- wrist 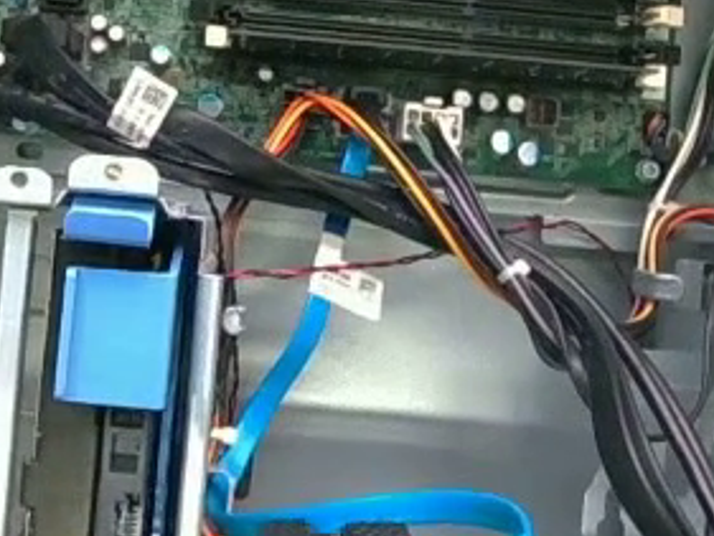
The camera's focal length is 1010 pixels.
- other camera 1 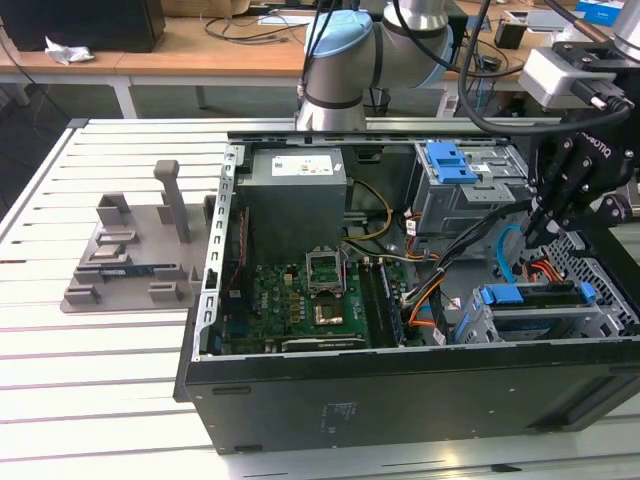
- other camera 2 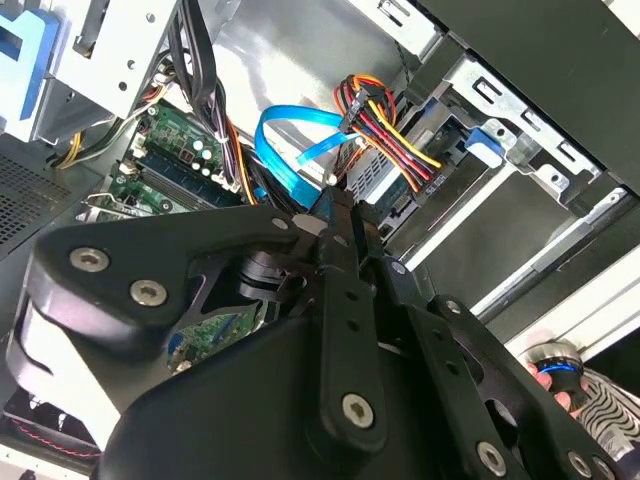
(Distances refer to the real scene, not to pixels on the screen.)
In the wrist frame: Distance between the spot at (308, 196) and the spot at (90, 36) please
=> approx. 10.2 cm
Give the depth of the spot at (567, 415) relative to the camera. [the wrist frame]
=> approx. 37.0 cm
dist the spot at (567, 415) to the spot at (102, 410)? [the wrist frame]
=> approx. 21.3 cm
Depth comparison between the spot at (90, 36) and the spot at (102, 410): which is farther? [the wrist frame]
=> the spot at (90, 36)
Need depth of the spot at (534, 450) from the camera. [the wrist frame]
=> approx. 36.9 cm
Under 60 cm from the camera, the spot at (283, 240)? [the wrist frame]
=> yes
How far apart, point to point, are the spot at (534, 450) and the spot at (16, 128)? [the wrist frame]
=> approx. 21.1 cm
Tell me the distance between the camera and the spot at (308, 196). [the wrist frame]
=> approx. 27.9 cm
